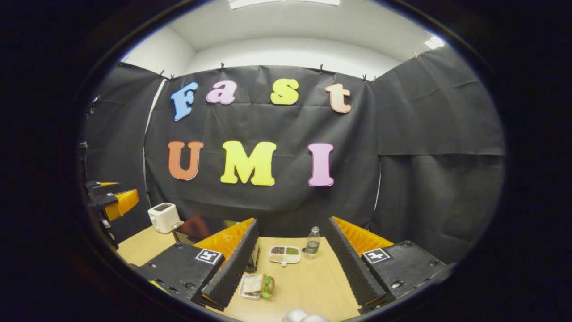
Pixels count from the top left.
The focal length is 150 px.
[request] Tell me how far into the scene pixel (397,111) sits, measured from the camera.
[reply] 656 mm
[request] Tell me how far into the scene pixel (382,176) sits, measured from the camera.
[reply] 833 mm
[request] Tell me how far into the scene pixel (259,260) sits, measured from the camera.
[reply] 526 mm
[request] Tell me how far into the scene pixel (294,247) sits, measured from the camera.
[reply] 642 mm
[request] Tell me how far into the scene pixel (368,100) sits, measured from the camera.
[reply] 911 mm
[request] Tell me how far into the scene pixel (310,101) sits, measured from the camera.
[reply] 920 mm
